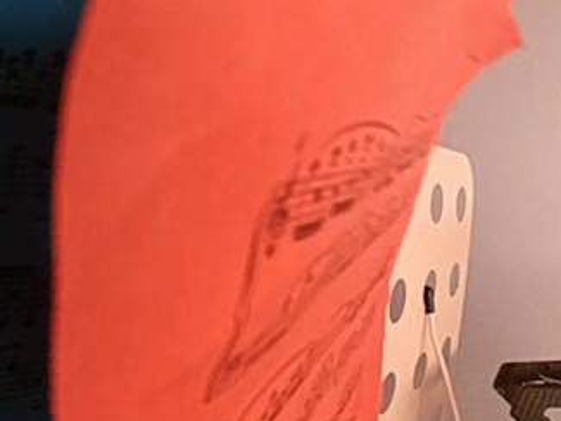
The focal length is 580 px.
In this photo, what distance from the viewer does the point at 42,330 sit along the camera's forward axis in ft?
0.332

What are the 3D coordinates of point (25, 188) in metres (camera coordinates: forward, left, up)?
(0.094, 0.044, 0.004)

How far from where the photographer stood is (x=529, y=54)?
0.673 meters

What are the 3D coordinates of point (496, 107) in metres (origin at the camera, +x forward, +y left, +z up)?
(0.703, -0.276, 0.132)

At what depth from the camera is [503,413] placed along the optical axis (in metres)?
0.694

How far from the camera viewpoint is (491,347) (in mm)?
709

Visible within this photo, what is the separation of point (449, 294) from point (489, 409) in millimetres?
477

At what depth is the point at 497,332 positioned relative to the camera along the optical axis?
2.305ft

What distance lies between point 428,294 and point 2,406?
22.4 cm

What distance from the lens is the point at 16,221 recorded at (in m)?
0.094

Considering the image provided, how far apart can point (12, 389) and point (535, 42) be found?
72.4 centimetres

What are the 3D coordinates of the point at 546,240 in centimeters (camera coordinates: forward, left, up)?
(66.7, -32.8, -3.1)

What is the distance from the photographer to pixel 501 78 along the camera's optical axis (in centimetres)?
69.6

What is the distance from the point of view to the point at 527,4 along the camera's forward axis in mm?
670

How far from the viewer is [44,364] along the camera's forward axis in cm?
10.2
